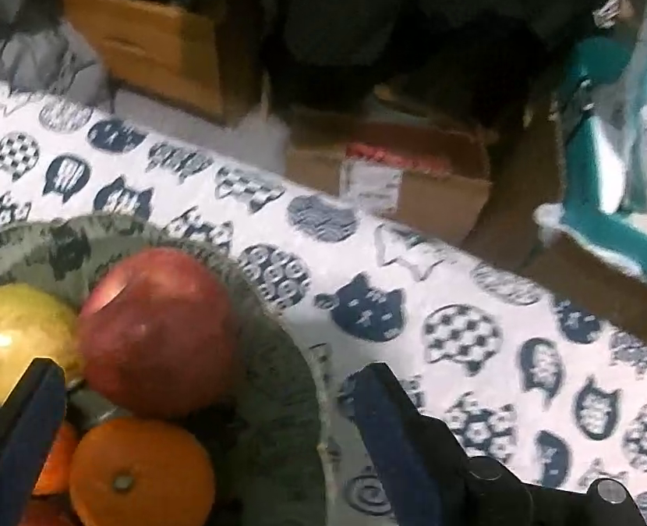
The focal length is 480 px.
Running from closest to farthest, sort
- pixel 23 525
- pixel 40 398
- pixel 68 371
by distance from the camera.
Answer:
1. pixel 40 398
2. pixel 23 525
3. pixel 68 371

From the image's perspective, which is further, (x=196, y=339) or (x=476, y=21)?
(x=476, y=21)

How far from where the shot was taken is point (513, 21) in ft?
1.345

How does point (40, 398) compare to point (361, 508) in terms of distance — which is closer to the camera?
point (40, 398)

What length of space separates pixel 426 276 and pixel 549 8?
1.038 ft

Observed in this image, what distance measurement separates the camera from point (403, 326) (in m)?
0.249

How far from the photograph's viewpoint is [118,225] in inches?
10.20

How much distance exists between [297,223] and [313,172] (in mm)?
343

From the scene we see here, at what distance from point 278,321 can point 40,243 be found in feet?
0.515

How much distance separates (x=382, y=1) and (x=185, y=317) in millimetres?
348

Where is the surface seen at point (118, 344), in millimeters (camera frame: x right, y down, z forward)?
(-77, 32, 169)

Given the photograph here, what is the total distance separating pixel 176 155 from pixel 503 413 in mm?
237

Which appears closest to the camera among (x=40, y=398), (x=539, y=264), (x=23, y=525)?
(x=40, y=398)

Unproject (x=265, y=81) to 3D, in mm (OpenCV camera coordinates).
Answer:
(-90, -308, 778)

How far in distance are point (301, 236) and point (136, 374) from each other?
125 millimetres

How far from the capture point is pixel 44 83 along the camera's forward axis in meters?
0.648

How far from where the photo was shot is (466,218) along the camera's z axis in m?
0.619

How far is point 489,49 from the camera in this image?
1.505 ft

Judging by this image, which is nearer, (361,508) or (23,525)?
(23,525)

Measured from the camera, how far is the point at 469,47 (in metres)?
0.466

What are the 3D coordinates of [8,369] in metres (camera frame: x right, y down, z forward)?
(-0.136, 0.049, 0.176)

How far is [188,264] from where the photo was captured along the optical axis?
0.190 m

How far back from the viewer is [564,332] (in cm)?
24.6
